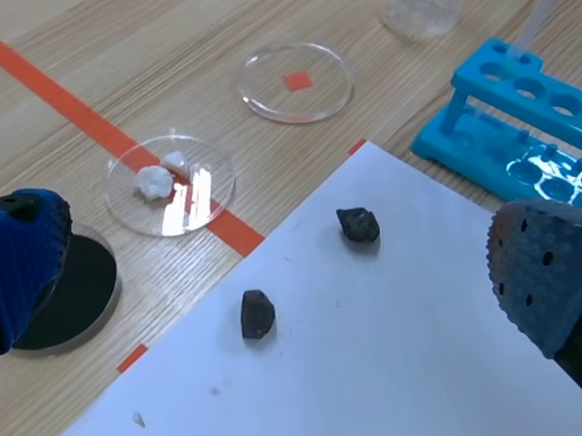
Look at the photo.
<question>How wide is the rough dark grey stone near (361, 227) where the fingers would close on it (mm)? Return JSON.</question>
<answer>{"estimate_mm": 23}</answer>
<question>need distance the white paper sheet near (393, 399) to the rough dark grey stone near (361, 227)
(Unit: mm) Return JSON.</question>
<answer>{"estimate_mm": 102}</answer>
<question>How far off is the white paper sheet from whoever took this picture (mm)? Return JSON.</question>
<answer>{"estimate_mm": 278}</answer>
